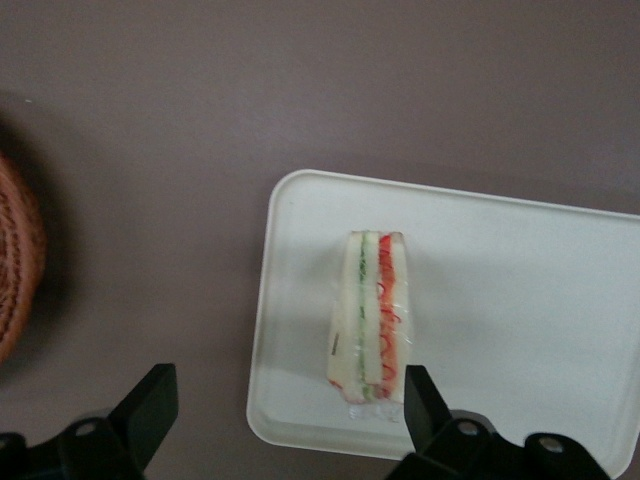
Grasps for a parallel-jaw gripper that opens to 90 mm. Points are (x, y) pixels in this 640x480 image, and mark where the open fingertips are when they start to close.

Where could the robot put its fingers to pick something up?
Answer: [[324, 308], [416, 318]]

